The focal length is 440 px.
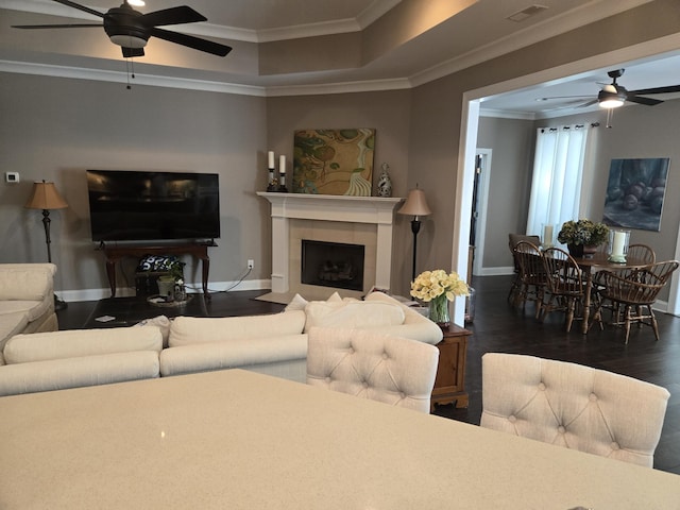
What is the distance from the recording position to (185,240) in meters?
6.03

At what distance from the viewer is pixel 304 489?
96 cm

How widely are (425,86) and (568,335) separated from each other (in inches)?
126

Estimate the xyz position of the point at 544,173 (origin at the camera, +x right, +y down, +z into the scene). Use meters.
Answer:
(3.50, -1.39, 7.52)

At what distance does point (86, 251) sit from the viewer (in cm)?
562

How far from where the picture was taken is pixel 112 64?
501cm

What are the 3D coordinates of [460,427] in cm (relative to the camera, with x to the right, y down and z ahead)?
(34, 48, 123)

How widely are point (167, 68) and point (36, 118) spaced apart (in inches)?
66.9

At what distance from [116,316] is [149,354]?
240 centimetres

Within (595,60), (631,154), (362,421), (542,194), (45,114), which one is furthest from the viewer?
(542,194)

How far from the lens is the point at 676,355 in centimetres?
428

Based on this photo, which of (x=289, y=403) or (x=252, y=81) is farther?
(x=252, y=81)

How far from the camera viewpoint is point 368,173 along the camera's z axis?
5730mm

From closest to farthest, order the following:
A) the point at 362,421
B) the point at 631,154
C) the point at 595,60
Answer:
the point at 362,421 < the point at 595,60 < the point at 631,154

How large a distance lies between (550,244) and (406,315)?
4772 mm

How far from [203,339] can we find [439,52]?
3450 millimetres

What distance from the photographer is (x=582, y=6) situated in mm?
2969

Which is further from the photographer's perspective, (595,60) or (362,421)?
(595,60)

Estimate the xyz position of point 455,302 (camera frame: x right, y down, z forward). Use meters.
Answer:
(1.20, 0.49, 4.56)

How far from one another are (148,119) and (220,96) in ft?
3.22

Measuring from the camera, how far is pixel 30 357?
6.41 feet

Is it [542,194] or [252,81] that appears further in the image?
[542,194]

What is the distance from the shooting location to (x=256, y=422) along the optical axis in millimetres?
1218
